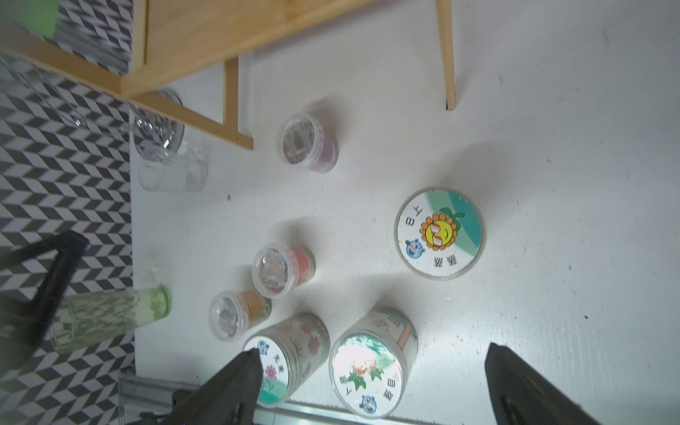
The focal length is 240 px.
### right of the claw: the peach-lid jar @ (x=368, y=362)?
yes

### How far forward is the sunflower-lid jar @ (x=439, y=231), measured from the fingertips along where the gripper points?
128 millimeters

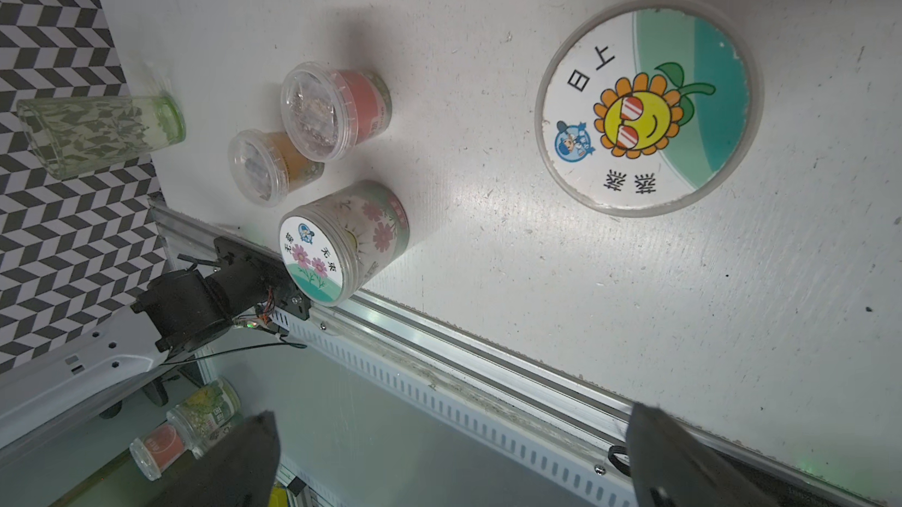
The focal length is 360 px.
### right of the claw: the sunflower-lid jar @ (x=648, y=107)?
yes

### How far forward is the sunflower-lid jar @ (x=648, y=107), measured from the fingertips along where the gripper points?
88 millimeters

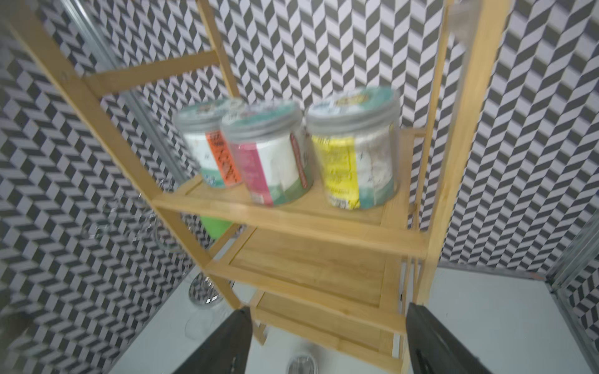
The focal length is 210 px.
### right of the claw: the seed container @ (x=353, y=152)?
yes

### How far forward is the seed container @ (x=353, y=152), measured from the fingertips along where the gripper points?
104 millimeters

